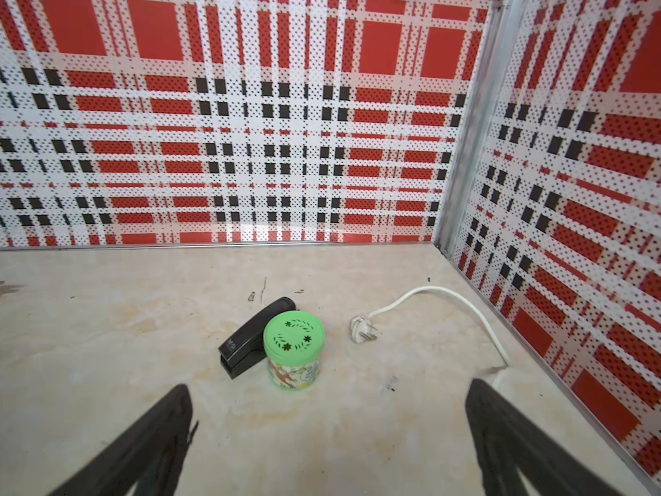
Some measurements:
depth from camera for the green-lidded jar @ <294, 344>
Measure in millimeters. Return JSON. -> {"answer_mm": 302}
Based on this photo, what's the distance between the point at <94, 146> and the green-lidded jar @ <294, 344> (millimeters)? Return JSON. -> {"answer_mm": 507}
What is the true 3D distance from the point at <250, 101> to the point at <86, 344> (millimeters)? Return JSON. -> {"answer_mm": 423}
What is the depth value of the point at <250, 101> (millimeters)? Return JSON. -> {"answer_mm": 493}
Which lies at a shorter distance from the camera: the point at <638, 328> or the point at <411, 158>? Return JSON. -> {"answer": "point at <638, 328>"}
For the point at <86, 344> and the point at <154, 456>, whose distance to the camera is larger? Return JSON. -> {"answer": "point at <86, 344>"}
